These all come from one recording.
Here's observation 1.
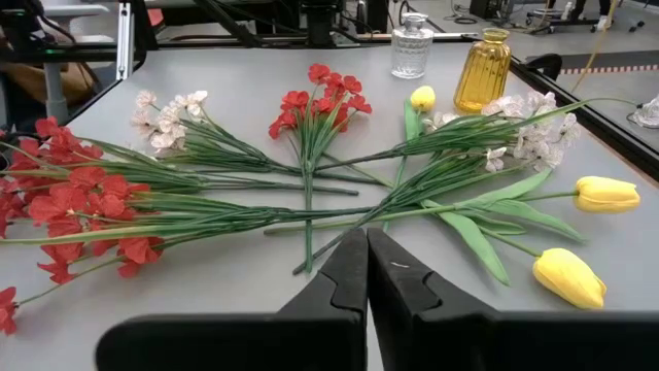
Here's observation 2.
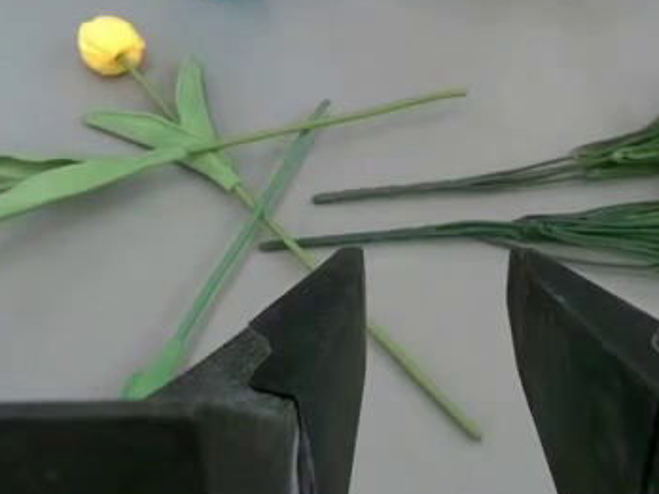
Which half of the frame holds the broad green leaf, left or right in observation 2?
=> left
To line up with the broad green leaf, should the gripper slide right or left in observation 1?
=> right
